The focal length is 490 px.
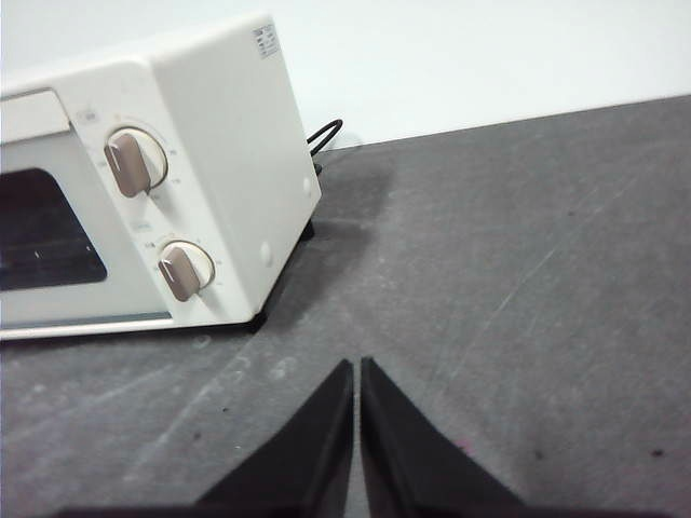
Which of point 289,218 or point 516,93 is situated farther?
point 516,93

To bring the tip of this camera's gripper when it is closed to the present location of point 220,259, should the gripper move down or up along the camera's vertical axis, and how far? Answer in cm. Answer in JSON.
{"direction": "up", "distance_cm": 2.8}

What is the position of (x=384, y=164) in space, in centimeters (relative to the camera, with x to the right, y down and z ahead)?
(4.0, -12.1, 63.3)

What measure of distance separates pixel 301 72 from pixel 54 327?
1.490ft

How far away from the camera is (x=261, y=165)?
37.3cm

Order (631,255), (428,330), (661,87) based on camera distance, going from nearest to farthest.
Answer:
(428,330), (631,255), (661,87)

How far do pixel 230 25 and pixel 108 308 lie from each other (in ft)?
0.741

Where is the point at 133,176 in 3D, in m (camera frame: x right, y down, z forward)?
(-0.125, -0.046, 0.277)

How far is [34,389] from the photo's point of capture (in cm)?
37.2

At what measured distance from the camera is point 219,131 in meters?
0.317

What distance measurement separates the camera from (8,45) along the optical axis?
71.0 cm

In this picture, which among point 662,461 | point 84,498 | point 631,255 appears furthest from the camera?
point 631,255

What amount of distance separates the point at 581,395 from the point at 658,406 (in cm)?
3.5

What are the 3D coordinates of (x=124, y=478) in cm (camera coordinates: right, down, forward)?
(-13.1, 12.7, 28.0)

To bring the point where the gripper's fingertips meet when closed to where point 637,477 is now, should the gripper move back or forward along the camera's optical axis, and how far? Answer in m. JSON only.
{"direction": "forward", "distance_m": 0.094}

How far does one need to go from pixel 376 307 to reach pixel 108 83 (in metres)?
0.225

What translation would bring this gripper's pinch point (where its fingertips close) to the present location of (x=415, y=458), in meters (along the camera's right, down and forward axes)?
(0.009, 0.002, -0.046)

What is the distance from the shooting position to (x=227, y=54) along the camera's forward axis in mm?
335

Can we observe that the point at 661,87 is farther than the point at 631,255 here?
Yes

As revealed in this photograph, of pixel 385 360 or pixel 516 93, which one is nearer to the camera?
pixel 385 360

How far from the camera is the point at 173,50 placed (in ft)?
0.910

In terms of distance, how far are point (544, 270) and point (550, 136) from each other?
29.2 cm

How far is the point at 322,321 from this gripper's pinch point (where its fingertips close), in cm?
24.8

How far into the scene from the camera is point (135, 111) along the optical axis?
27.0 cm

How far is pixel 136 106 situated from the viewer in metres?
0.269

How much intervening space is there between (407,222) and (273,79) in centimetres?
18.0

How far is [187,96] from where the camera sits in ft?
0.938
